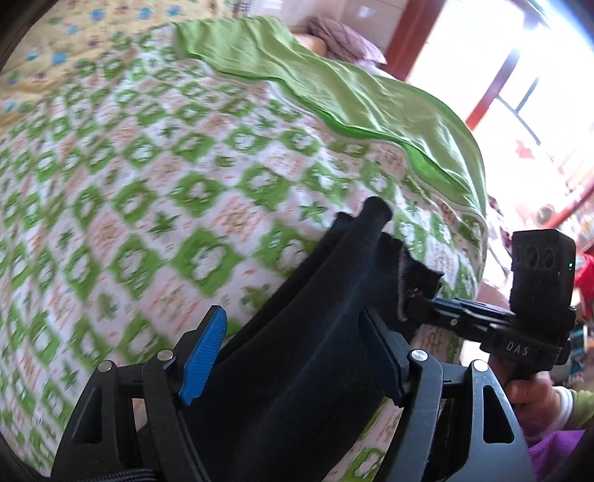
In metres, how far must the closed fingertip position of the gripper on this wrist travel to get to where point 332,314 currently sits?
0.025

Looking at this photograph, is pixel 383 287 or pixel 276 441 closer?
pixel 276 441

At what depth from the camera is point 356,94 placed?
1.035ft

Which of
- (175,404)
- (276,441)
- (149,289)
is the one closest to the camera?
(175,404)

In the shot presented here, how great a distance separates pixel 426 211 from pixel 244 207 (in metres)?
0.196

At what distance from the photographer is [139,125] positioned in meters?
0.200

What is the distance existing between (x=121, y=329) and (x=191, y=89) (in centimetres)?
31.7

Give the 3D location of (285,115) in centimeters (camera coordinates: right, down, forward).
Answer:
(-0.8, -16.5, 24.9)

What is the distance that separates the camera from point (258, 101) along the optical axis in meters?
0.245

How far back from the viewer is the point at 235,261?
16.0 cm

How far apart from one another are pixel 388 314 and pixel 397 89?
467mm

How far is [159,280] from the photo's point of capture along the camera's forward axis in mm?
146

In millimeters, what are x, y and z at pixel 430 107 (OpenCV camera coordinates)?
(273, -280, 327)

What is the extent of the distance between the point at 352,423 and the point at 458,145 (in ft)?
1.460

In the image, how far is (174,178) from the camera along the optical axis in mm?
183

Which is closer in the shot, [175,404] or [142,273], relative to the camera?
[175,404]

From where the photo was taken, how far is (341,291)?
4.80 inches

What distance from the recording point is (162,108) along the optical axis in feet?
0.722

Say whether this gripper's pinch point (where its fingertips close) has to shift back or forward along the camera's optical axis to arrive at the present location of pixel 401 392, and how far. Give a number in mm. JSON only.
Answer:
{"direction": "back", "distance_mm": 73}

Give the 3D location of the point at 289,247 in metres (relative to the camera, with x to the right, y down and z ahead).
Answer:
(-0.002, -0.002, 0.171)

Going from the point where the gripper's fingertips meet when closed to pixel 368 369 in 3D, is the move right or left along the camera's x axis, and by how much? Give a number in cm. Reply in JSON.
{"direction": "right", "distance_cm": 5.2}

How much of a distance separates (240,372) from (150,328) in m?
0.073

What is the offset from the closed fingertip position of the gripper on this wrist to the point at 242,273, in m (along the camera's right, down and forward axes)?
(-0.034, -0.018, 0.026)

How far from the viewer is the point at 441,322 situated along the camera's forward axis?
0.140 meters

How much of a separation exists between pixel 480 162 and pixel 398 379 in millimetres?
450

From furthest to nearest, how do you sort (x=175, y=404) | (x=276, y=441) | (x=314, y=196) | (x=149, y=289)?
(x=314, y=196) > (x=149, y=289) > (x=276, y=441) > (x=175, y=404)

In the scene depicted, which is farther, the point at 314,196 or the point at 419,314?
the point at 314,196
